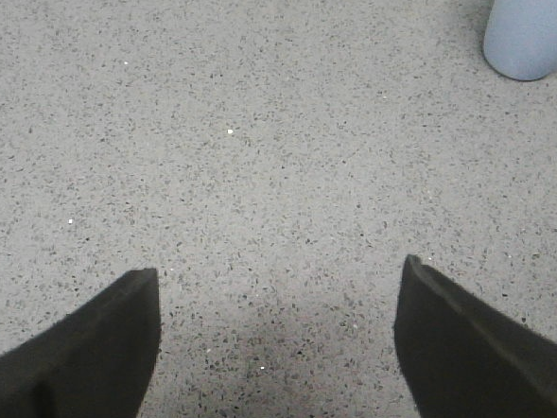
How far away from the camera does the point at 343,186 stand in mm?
299

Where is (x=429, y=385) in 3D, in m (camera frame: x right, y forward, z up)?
(0.031, 0.098, -0.036)

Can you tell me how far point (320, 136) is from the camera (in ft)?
1.034

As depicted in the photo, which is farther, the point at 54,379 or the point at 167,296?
the point at 167,296

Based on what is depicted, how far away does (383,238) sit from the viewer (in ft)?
0.935

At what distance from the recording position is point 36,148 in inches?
11.98

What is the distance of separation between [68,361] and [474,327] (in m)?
0.067

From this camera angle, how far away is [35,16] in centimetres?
35.4

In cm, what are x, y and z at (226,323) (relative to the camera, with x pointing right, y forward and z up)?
(-2.9, 26.0, -6.3)

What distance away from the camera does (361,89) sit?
33.4 cm

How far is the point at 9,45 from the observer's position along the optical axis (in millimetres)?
341

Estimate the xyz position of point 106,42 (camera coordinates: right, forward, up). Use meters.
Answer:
(-0.129, 0.345, 0.125)

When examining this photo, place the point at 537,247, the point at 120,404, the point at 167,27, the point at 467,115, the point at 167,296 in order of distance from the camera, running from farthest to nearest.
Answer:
the point at 167,27 → the point at 467,115 → the point at 537,247 → the point at 167,296 → the point at 120,404

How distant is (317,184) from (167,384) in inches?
5.70

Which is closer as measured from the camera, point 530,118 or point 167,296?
point 167,296

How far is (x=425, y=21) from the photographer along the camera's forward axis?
1.200ft

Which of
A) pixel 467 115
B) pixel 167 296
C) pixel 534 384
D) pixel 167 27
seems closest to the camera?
pixel 534 384

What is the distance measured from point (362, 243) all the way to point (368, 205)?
1.03 inches

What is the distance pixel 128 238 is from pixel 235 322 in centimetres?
8.2

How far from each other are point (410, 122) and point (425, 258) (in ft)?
0.334

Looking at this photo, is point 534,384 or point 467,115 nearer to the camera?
point 534,384

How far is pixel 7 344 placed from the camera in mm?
251

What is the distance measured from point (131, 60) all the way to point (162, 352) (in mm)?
210
